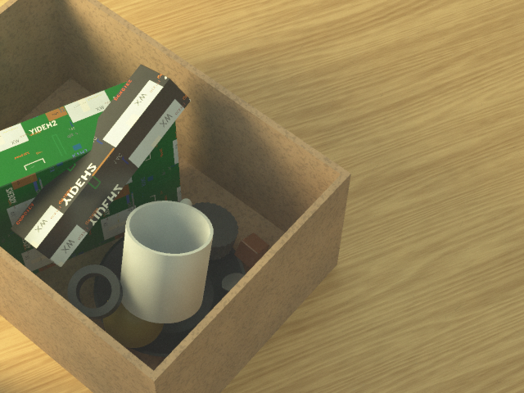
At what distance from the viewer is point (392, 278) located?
1161mm

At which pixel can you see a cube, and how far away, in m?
[251, 250], 1.126 m

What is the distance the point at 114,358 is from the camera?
0.950 metres

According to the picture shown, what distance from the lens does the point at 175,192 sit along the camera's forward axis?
45.64 inches

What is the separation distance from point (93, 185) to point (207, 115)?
0.158 metres

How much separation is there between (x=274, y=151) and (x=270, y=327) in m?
0.170

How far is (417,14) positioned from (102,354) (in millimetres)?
605

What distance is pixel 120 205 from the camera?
44.43 inches

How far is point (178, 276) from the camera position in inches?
39.56

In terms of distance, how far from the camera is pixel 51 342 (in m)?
1.063

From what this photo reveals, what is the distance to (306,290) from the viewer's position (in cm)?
113.0

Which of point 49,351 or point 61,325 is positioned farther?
point 49,351

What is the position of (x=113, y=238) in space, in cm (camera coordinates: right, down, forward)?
(-15.2, 4.3, 117.1)

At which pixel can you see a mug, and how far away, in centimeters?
[161,274], 100.1 centimeters

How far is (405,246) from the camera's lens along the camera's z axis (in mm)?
1181

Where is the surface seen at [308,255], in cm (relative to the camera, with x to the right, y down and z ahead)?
(4.3, 5.4, 106.3)

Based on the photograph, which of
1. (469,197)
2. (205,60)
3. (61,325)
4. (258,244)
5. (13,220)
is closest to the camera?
(61,325)

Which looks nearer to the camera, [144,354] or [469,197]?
[144,354]

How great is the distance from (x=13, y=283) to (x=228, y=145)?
258mm
